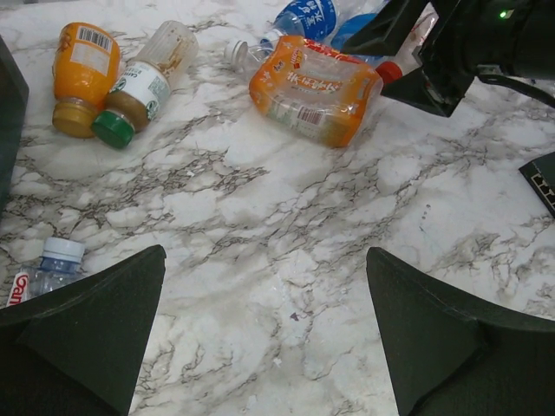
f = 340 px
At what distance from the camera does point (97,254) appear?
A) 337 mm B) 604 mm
A)
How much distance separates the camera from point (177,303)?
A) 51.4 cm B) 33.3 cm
B)
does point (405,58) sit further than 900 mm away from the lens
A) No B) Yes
A)
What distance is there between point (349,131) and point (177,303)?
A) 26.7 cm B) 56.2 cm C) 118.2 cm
A)
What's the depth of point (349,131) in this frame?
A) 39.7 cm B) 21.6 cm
A)
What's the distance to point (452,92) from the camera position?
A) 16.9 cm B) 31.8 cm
B)
